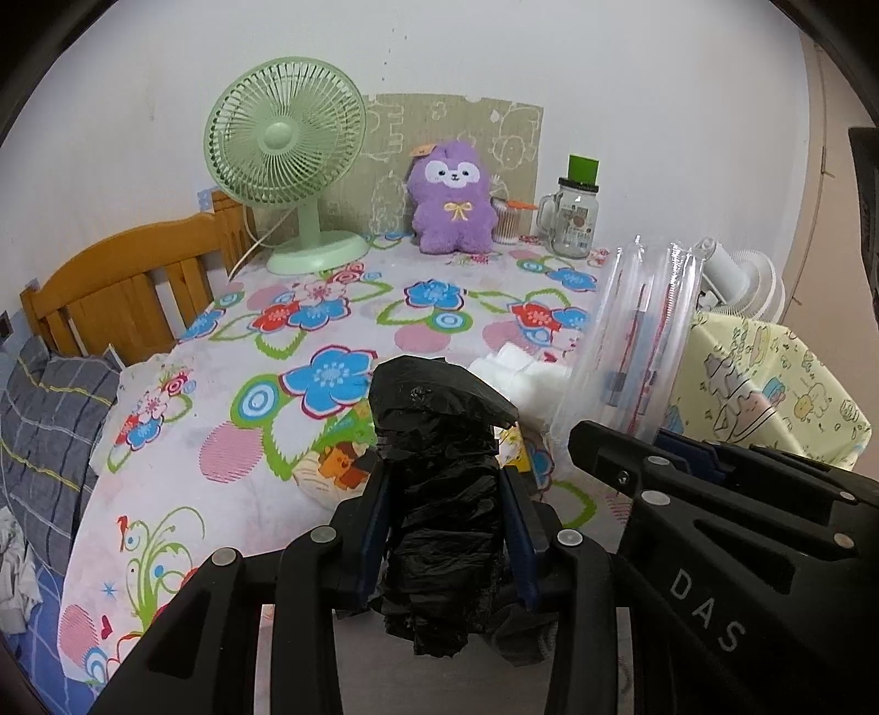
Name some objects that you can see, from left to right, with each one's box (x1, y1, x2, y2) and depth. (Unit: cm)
green desk fan: [204, 57, 368, 275]; 28.0 cm
purple plush toy: [408, 141, 498, 254]; 46.9 cm
white tissue: [469, 343, 570, 431]; 22.4 cm
cotton swab container: [491, 198, 537, 245]; 55.8 cm
glass mason jar mug: [537, 178, 598, 258]; 49.4 cm

